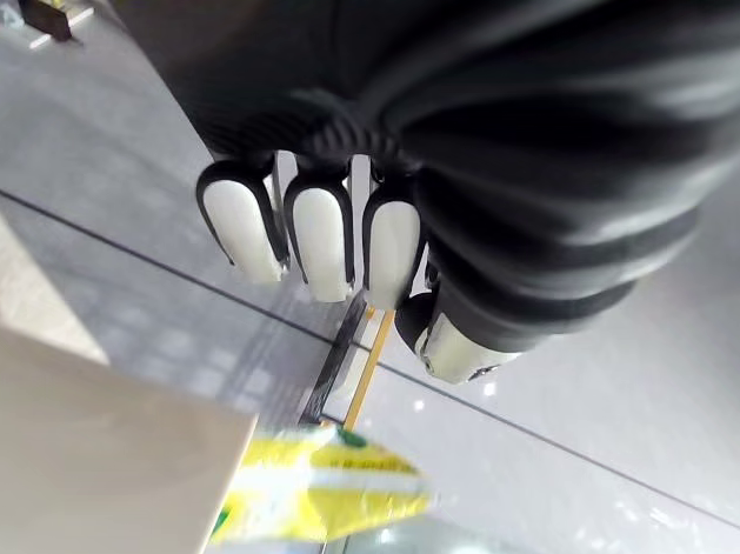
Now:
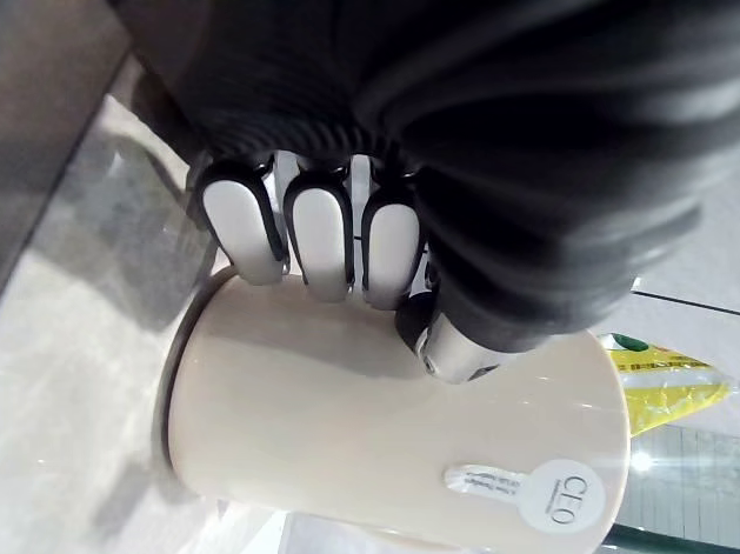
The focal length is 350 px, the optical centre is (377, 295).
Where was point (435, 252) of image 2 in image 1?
on the gripper
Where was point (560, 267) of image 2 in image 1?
on the gripper
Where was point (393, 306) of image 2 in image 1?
on the gripper
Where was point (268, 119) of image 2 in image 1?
on the gripper
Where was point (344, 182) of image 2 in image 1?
on the gripper
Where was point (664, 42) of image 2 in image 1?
on the gripper
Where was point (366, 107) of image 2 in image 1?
on the gripper
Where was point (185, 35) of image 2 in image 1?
on the gripper
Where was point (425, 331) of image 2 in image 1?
on the gripper
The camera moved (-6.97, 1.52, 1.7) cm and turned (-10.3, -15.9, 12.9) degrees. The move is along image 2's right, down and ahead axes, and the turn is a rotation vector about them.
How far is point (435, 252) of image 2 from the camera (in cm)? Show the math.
Match in image 1: it moves with the camera, so can't triangulate
Depth: about 7.1 cm
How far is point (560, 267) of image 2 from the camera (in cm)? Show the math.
Match in image 1: it moves with the camera, so can't triangulate
Depth: about 5.2 cm
